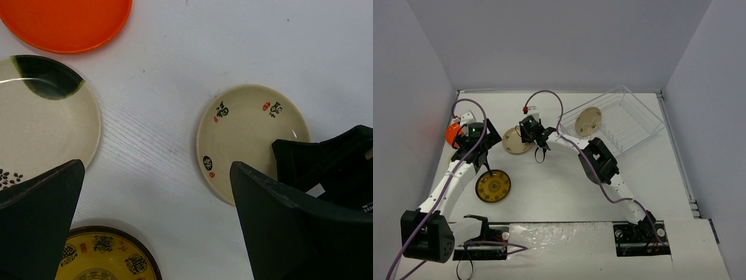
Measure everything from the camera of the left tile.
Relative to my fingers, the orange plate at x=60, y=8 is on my left.
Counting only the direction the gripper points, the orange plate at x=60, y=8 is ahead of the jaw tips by 0.21 meters.
